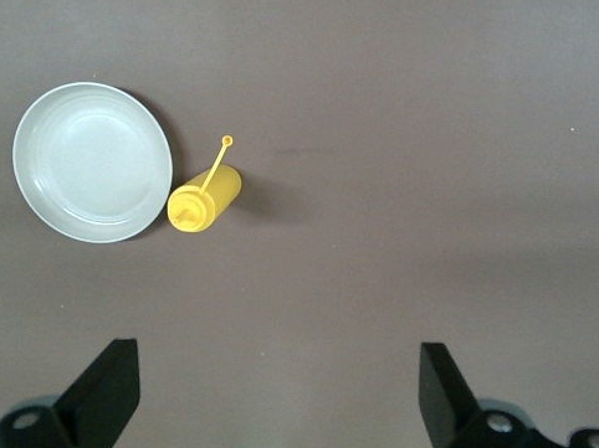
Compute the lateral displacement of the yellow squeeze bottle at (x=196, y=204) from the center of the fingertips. Something like 10 cm left.
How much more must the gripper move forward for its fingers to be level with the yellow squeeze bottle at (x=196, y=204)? 29 cm along the approach axis.
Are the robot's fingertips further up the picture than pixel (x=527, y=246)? No.
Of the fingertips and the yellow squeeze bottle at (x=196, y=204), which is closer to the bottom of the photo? The fingertips are closer to the bottom edge than the yellow squeeze bottle at (x=196, y=204).
